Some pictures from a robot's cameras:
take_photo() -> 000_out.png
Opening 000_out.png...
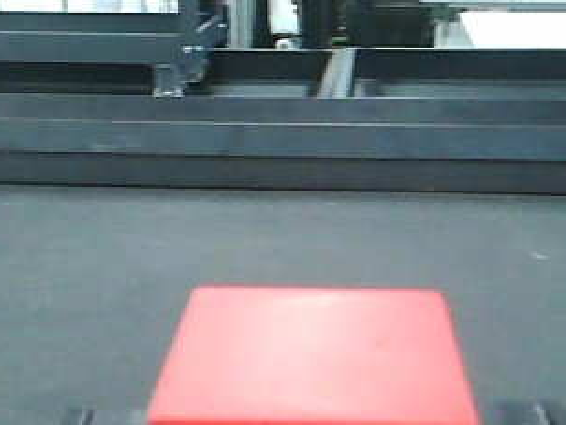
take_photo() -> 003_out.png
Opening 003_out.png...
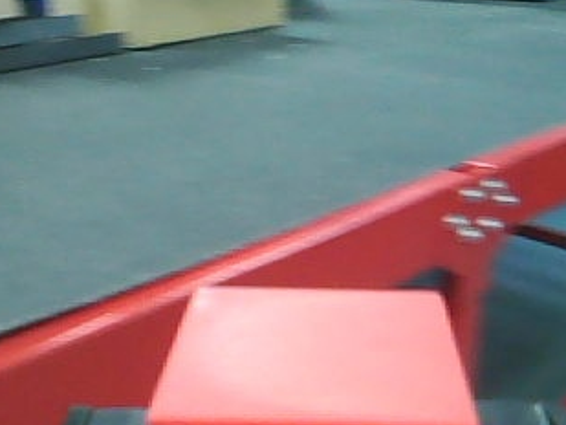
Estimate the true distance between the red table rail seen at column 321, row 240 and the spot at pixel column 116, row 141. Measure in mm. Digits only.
393
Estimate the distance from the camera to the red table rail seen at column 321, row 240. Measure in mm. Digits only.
857
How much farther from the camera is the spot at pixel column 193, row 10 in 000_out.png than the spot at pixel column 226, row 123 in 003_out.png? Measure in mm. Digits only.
446
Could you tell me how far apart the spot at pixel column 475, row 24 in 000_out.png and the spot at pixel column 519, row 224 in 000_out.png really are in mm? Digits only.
1541
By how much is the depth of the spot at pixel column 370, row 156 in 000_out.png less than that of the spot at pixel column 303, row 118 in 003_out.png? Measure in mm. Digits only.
219
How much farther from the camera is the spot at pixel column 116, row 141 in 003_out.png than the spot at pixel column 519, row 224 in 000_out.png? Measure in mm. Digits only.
225
